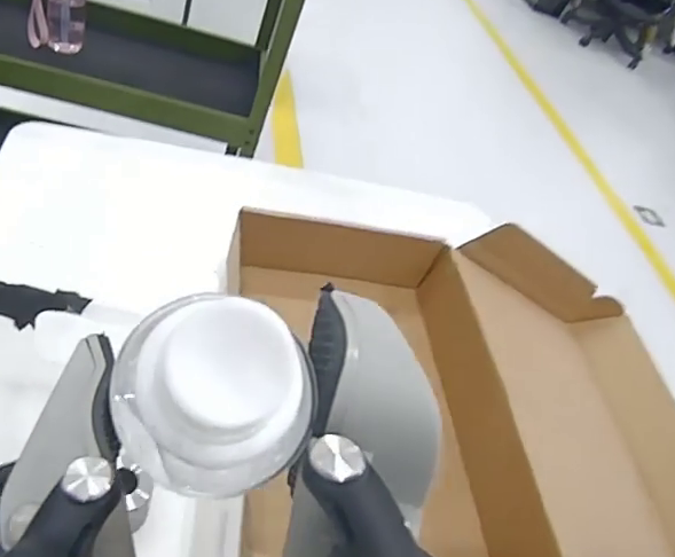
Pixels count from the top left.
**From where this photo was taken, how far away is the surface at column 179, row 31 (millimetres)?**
About 1205 millimeters

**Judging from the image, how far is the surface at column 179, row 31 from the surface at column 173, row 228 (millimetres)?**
About 834 millimeters

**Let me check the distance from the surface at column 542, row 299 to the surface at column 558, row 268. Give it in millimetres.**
About 41 millimeters

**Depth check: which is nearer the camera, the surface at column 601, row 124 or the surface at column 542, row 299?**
The surface at column 542, row 299

